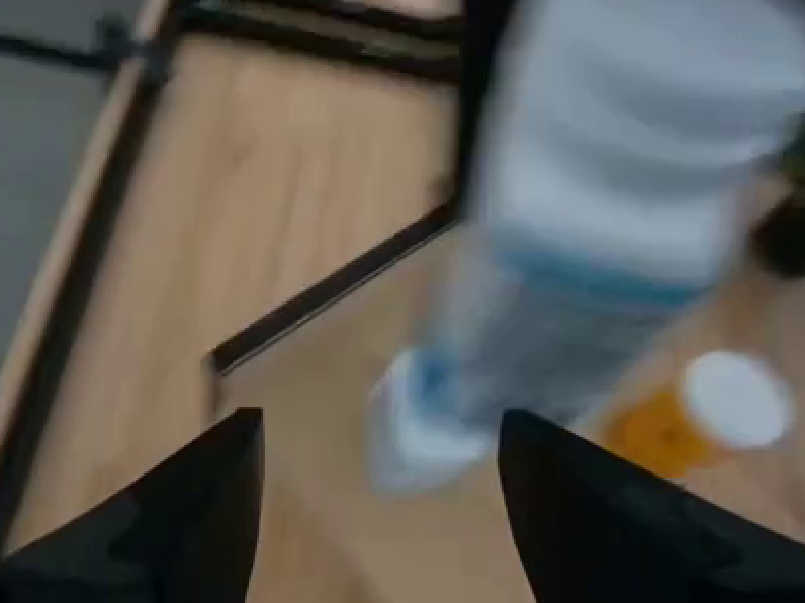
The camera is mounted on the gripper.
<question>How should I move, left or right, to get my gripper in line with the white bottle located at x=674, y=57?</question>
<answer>right</answer>
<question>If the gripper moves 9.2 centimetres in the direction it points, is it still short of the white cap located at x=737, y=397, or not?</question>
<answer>yes</answer>
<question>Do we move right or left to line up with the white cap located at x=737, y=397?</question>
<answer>right</answer>
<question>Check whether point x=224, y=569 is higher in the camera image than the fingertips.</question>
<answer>no</answer>
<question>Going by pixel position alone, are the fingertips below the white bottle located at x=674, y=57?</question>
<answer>yes</answer>
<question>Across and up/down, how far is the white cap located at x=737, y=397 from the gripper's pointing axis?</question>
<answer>right: 16.2 centimetres and down: 6.7 centimetres</answer>
